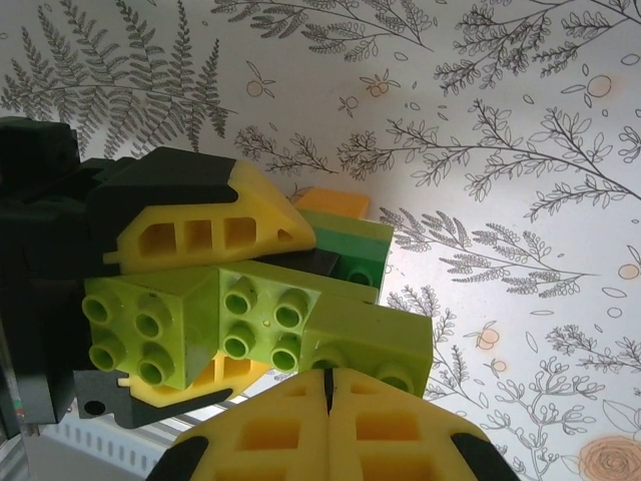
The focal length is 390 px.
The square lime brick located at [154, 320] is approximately 3.6 cm in width.
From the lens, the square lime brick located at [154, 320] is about 10.7 cm away.
